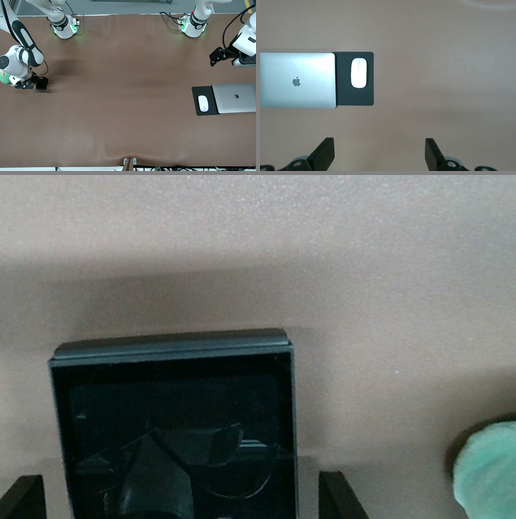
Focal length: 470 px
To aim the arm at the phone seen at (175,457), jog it 0.1 cm to the left and 1.9 cm up.
